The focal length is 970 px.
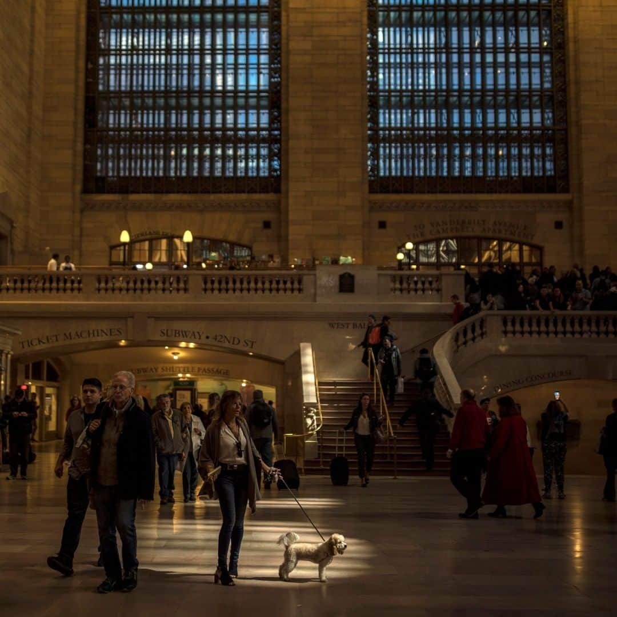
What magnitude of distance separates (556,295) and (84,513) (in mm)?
16298

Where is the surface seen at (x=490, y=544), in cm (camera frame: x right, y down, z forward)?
(171, 221, 909)

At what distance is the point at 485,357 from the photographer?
2133 centimetres

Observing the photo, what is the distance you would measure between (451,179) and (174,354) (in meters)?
10.5

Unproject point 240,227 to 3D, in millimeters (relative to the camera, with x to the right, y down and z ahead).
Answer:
(-2153, -2571, 30797)

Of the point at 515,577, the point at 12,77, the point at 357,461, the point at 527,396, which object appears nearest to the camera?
the point at 515,577

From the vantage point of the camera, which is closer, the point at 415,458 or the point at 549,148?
the point at 415,458

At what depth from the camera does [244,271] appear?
2392 cm

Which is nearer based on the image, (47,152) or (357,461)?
(357,461)

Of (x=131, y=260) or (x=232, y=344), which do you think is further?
(x=131, y=260)

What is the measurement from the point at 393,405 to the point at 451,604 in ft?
44.5

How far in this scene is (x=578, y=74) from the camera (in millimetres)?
30938

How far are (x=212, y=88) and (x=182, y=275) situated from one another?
398 inches

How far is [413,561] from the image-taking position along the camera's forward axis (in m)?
8.05

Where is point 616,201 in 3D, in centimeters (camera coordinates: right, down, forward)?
(962, -333, 3028)

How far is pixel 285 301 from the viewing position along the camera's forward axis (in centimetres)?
2356

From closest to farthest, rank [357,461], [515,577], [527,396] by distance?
1. [515,577]
2. [357,461]
3. [527,396]

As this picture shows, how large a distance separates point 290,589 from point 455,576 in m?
1.35

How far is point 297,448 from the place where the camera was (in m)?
18.8

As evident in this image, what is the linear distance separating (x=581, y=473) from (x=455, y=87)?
14.1 metres

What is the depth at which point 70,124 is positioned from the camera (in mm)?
30922

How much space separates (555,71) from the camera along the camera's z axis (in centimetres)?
3156

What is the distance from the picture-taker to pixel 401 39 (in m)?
31.8
